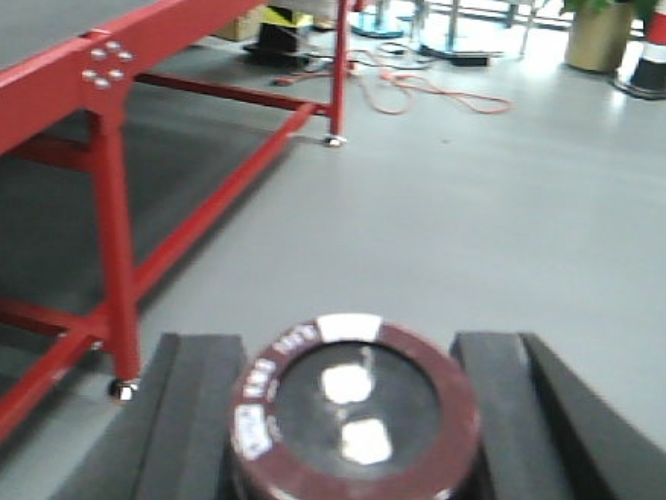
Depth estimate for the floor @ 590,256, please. Estimated at 2.10 m.
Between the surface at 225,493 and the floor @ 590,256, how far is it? About 2.14 m, straight-line.
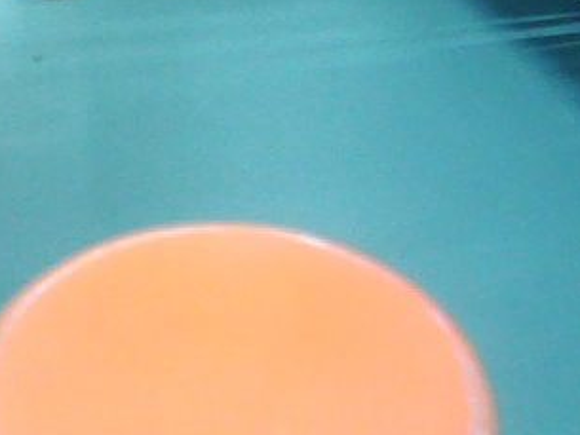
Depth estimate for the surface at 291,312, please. Estimated at 0.10 m.
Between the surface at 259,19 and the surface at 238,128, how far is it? About 0.53 m, straight-line.
